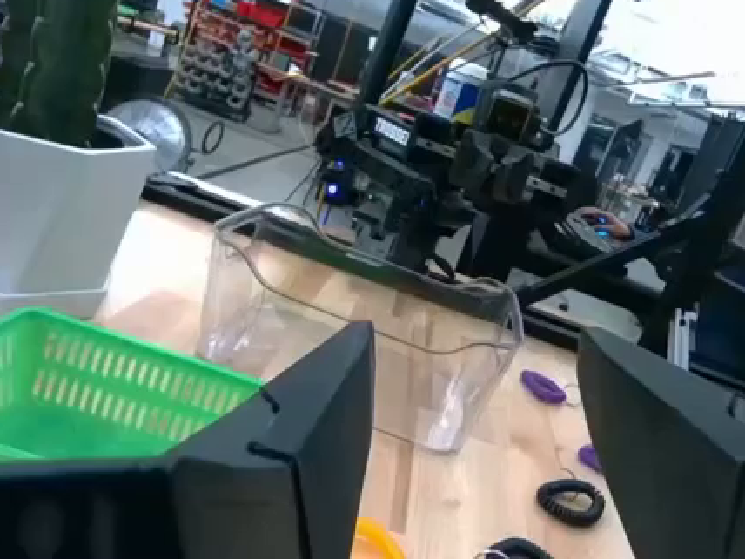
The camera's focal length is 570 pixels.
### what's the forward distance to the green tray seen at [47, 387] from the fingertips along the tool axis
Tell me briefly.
The green tray: 18.8cm.

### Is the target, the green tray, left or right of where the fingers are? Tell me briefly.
Easy: left.

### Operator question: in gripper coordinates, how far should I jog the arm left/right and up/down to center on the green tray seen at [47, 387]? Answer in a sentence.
It's 24.1cm to the left and 13.5cm down.

